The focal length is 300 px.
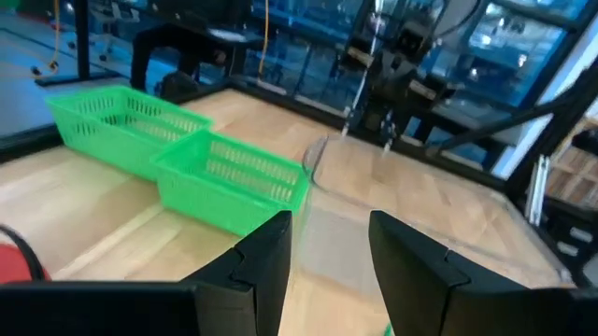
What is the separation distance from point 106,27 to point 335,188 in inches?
151.86

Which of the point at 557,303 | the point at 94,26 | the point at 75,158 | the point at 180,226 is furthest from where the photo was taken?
the point at 94,26

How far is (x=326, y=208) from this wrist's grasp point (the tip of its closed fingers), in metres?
0.306

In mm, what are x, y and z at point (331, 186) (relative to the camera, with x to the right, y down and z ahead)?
(46, 24, 474)

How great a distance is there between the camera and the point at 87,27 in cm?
279.6

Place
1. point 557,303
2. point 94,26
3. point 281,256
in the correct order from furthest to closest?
point 94,26 → point 281,256 → point 557,303

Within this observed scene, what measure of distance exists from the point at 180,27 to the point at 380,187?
8.030ft

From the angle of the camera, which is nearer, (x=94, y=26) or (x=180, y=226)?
(x=180, y=226)

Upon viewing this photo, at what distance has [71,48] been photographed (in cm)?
312.5

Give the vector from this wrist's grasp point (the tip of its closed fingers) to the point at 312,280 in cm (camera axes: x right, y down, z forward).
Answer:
(0.1, 8.8, 18.5)

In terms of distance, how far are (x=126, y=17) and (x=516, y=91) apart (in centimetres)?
369.4

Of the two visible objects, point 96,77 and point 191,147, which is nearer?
point 191,147

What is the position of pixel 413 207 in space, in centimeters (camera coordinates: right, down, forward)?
(18.5, 6.1, 49.9)

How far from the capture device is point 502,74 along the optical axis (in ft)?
7.145

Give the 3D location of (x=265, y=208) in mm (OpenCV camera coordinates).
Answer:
(-33, 35, 281)

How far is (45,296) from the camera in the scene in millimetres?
35

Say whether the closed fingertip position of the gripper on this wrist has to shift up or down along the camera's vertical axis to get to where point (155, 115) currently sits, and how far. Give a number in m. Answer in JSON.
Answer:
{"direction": "up", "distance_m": 0.097}

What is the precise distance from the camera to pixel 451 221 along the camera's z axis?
0.499m

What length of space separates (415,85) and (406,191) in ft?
0.617

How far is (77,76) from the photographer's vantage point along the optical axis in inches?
109.15

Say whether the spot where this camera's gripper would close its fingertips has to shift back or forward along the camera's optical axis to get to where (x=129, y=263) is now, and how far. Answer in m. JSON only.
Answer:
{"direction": "forward", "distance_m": 0.138}

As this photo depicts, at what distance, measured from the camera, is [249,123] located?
1.972 feet

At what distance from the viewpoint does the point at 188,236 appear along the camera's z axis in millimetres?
293

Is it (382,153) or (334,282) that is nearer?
(334,282)

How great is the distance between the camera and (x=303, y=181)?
0.356m

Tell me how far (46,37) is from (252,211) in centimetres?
410.2

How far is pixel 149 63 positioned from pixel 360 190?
9.244 ft
